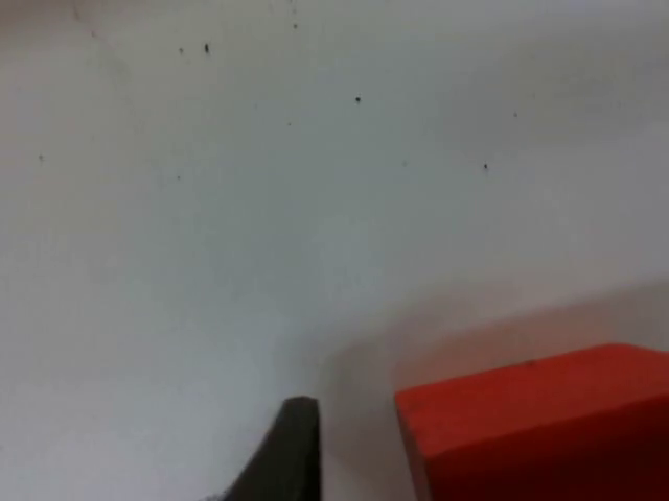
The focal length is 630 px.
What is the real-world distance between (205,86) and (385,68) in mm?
39

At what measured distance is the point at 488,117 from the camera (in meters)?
0.14

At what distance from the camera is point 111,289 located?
13.7 cm

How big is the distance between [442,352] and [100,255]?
0.08m

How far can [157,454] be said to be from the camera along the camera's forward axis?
0.14 meters

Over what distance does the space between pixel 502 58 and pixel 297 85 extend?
0.04 meters

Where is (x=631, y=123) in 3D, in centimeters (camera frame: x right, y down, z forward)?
(6.6, -3.2, 14.1)

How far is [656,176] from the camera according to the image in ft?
0.46

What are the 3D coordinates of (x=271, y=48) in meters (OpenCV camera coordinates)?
(-0.013, -0.048, 0.140)

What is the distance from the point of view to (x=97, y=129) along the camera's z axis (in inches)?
5.45

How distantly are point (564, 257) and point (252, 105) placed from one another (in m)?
0.08

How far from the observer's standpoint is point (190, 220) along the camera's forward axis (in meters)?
0.14

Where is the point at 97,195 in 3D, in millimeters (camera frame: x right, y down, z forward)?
(-51, -16, 138)

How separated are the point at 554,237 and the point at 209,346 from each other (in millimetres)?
79

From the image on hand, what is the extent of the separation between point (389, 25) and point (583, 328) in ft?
0.26

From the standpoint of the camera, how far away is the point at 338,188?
0.457 ft

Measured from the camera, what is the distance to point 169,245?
13.8 centimetres

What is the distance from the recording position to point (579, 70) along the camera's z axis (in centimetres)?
14.1
